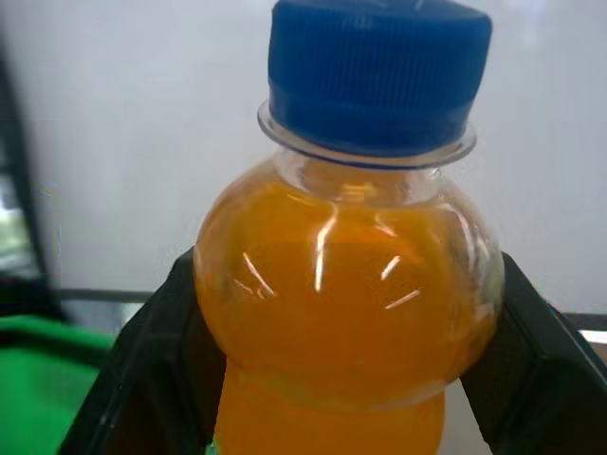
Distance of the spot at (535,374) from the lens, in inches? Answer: The depth is 2.4 in.
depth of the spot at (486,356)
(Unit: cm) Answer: The spot at (486,356) sits about 6.9 cm away.
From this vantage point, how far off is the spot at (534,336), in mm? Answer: About 63 mm from the camera.
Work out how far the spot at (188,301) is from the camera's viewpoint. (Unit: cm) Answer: That's 6.7 cm.
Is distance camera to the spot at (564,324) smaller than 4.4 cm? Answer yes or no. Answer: no
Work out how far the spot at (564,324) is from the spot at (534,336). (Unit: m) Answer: Roughly 0.010 m in a straight line.
